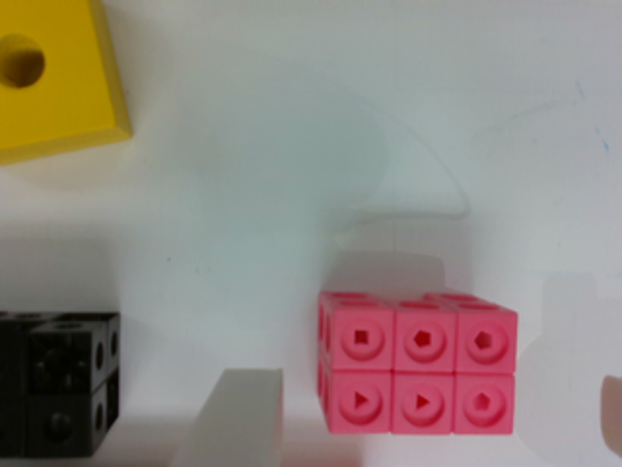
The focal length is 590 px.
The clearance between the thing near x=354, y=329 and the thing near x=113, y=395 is 7.1 centimeters.
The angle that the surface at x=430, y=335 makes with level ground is 13 degrees.
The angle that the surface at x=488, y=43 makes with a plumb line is 90 degrees.
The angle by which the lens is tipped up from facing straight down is 5 degrees.
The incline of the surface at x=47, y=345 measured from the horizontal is 3 degrees.
